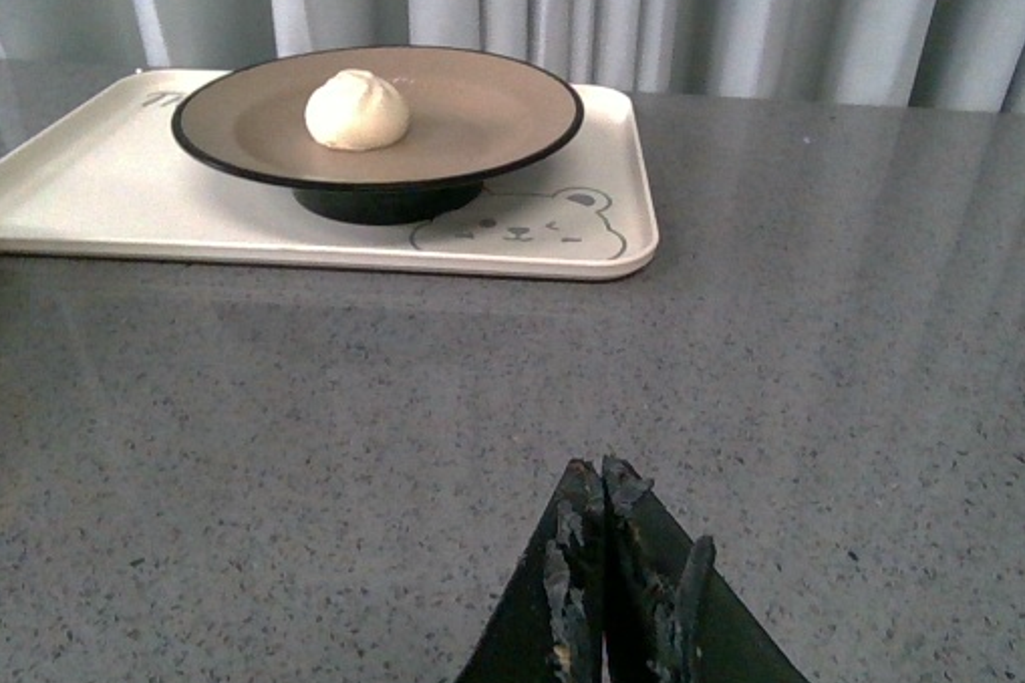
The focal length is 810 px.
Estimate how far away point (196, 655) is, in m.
0.220
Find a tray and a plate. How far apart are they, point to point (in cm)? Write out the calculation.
Tray: at (103, 184), depth ~ 48.4 cm
Plate: at (488, 113), depth ~ 50.7 cm
Gap in the image plane ~ 23.7 cm
Depth gap = 50.7 - 48.4 = 2.3 cm
Straight-line distance = sqrt(gap in the image plane**2 + depth gap**2) = sqrt(23.7**2 + 2.3**2) = 23.8 cm
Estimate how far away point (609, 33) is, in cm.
62.8
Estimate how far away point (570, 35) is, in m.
0.630
